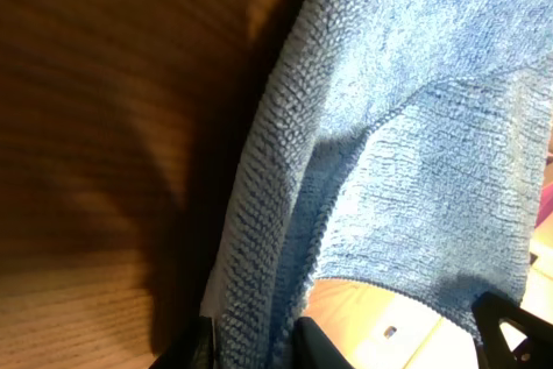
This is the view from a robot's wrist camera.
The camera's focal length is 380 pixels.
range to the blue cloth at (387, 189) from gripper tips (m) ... 0.100
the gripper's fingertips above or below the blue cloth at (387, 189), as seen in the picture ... below
